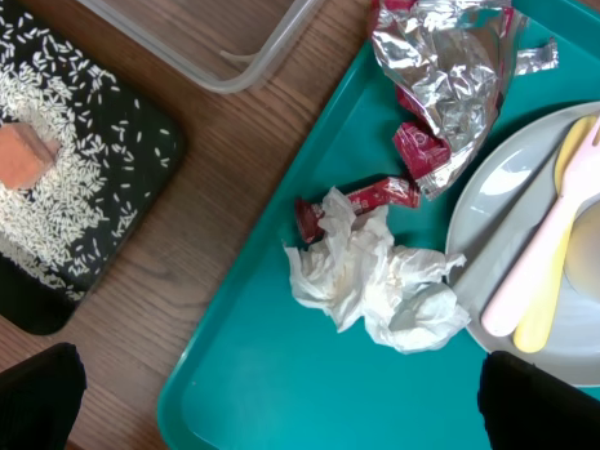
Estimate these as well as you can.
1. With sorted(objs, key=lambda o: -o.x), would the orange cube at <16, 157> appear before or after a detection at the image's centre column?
after
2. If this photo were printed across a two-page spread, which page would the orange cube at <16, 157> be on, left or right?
left
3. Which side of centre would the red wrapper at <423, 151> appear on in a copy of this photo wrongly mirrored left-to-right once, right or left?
left
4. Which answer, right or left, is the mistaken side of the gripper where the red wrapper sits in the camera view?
left
